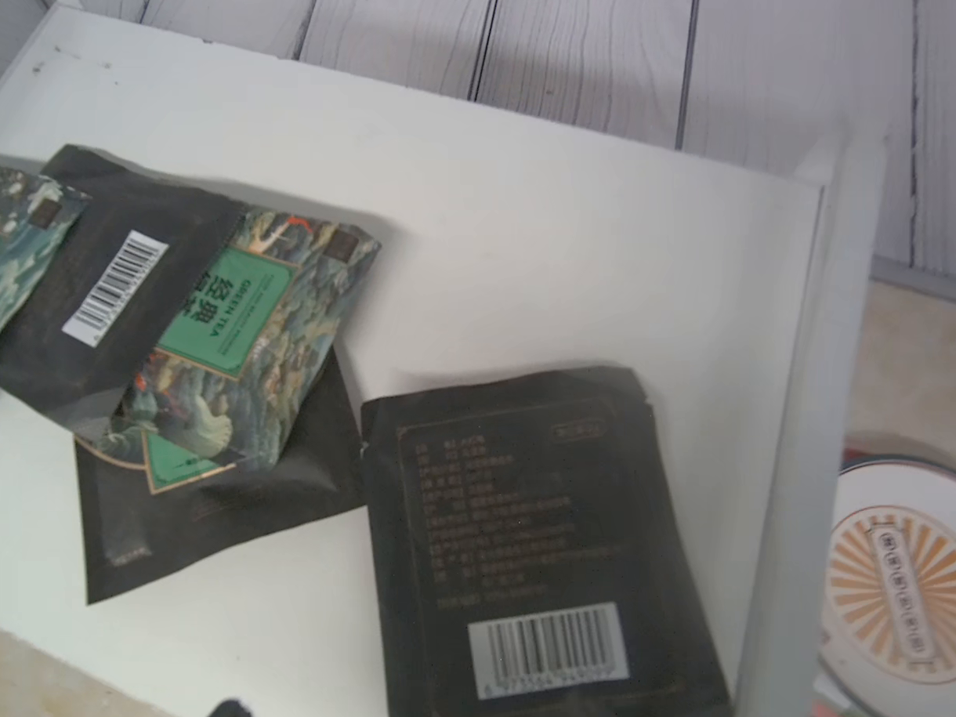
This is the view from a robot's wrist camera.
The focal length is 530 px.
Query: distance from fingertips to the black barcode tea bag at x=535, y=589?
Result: Estimated at 1.9 in.
